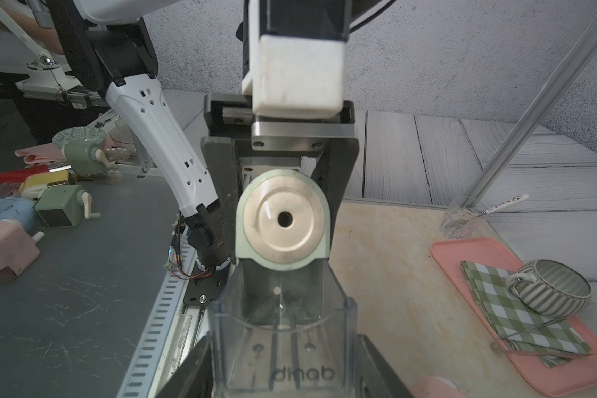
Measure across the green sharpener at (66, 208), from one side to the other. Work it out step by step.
Physical size: about 8.0 cm
Edge pixels: (65, 185), (68, 225)
Apparent size = sqrt((68 - 65)^2 + (225 - 185)^2) = 40 px
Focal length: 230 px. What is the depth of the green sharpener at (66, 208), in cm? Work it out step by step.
Depth = focal length * physical size / apparent size = 230 * 8.0 / 40 = 46.0 cm
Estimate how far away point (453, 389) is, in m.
0.30
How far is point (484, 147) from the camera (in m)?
0.66
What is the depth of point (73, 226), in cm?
49.1
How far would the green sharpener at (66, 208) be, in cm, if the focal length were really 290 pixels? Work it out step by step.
Depth = focal length * physical size / apparent size = 290 * 8.0 / 40 = 58.0 cm
